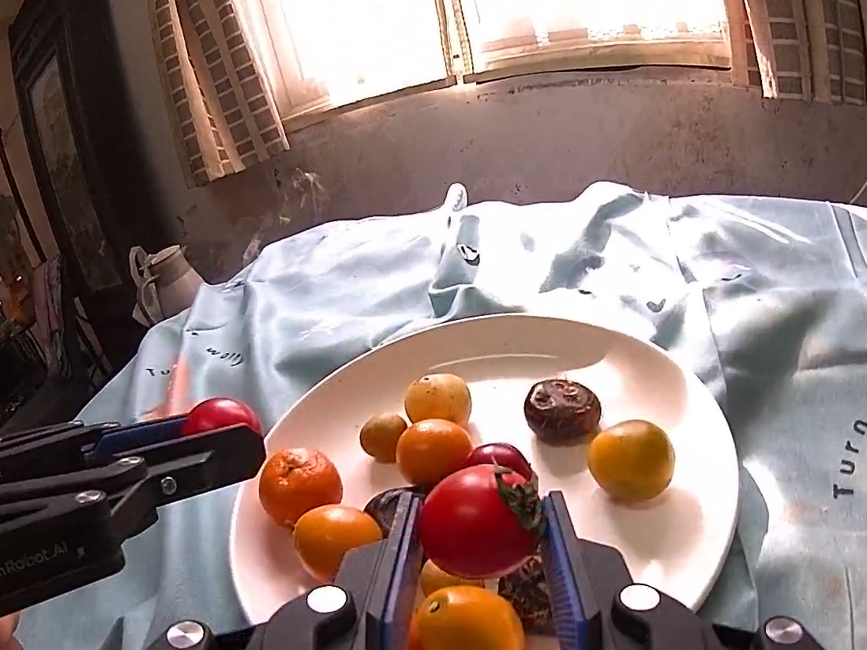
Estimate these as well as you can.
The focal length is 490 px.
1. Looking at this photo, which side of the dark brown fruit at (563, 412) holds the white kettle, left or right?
left
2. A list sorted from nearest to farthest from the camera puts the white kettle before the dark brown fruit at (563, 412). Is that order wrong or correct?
wrong
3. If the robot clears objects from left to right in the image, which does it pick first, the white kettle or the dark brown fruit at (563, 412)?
the white kettle
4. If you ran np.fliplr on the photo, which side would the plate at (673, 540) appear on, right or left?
left
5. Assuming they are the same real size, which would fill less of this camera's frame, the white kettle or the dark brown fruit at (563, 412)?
the white kettle
